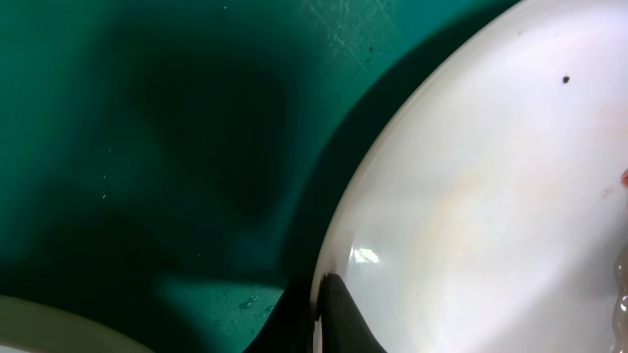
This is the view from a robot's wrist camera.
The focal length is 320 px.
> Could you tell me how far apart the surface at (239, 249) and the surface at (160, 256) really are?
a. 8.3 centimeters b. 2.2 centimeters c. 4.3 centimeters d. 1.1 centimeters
b.
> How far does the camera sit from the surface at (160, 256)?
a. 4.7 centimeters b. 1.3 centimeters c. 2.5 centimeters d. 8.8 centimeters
d.
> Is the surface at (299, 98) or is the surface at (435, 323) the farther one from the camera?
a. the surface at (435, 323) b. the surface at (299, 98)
a.
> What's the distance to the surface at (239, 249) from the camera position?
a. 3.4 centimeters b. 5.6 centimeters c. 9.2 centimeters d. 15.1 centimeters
c.
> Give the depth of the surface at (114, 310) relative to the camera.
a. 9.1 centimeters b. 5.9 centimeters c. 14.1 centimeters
a.
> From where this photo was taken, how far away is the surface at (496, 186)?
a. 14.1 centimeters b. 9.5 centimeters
b.
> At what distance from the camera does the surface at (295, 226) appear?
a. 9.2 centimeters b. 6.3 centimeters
a.
